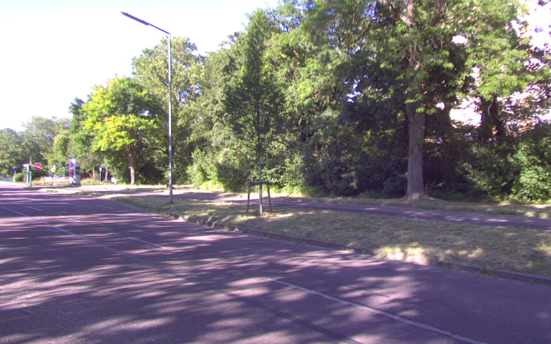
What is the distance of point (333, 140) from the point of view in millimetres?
23596

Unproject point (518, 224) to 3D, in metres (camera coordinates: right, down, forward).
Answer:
(6.97, 1.48, 10.72)

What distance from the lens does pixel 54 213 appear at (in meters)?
17.6

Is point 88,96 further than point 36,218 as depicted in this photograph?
Yes

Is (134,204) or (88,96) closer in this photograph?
(134,204)

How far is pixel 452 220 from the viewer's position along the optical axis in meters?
12.0

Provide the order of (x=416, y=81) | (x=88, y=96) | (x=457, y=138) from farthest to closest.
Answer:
(x=88, y=96)
(x=457, y=138)
(x=416, y=81)

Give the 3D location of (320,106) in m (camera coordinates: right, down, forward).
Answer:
(3.05, -4.23, 25.62)

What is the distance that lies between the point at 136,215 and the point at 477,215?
1362 centimetres

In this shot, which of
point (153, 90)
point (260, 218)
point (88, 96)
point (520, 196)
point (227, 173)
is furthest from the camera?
point (88, 96)

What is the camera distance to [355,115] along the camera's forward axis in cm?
1805

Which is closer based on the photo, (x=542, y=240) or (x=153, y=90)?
(x=542, y=240)

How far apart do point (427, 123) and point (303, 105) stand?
1123 centimetres

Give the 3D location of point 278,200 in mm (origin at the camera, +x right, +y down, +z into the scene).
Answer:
(214, 1565, 22113)

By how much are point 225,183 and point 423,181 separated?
1640cm

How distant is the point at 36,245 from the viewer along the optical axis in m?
8.78

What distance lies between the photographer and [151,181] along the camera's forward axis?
5169 centimetres

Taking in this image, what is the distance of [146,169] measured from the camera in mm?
53007

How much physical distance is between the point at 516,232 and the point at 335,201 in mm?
10530

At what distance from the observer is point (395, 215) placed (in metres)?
13.5

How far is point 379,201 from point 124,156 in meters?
44.3

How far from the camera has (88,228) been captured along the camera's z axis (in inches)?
485

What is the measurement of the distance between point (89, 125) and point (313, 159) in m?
30.8
